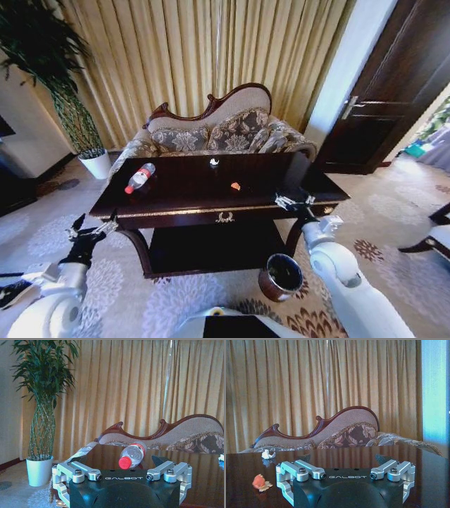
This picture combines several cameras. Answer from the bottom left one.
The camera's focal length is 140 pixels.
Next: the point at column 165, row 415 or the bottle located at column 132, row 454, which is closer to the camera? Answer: bottle located at column 132, row 454
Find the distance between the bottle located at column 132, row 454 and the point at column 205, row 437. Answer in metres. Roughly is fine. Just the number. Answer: 1.51
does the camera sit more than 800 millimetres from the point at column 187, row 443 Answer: yes
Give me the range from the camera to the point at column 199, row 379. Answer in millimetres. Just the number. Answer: 2307
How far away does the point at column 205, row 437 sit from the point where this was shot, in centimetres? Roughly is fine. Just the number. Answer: 155
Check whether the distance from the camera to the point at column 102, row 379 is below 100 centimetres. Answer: no
